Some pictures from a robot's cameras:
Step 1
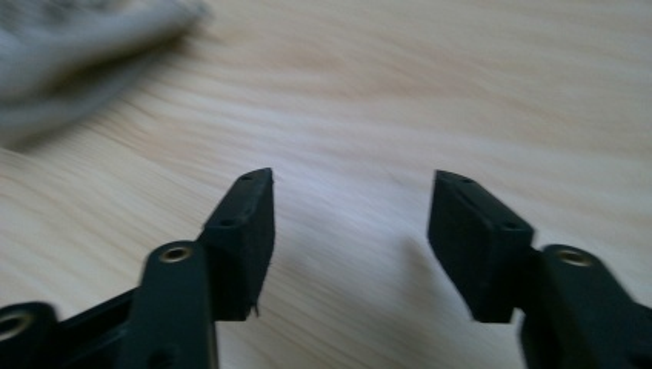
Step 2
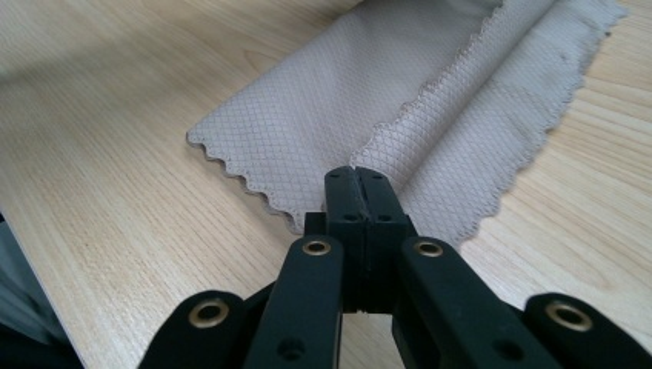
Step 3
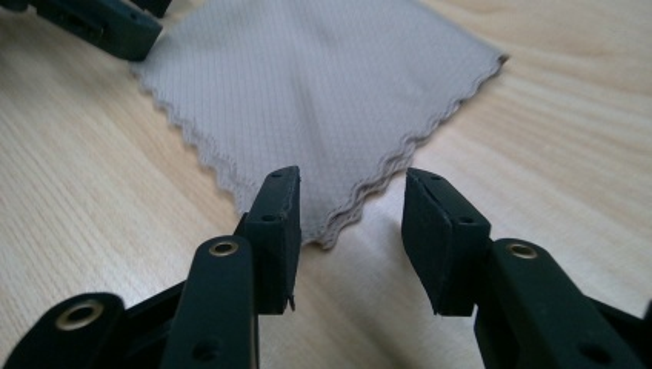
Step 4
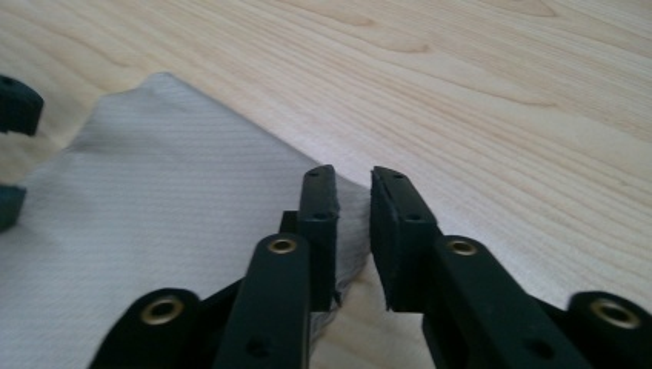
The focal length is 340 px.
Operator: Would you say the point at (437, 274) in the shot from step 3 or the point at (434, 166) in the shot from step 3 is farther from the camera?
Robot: That would be the point at (434, 166) in the shot from step 3.
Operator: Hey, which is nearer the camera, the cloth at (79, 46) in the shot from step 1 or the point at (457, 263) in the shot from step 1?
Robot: The point at (457, 263) in the shot from step 1 is closest.
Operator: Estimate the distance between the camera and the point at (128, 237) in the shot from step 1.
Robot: It's about 12.1 cm away.
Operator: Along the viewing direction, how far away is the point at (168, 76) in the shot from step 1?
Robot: Roughly 16.1 cm.
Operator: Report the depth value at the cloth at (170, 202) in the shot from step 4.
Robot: Approximately 13.3 cm.
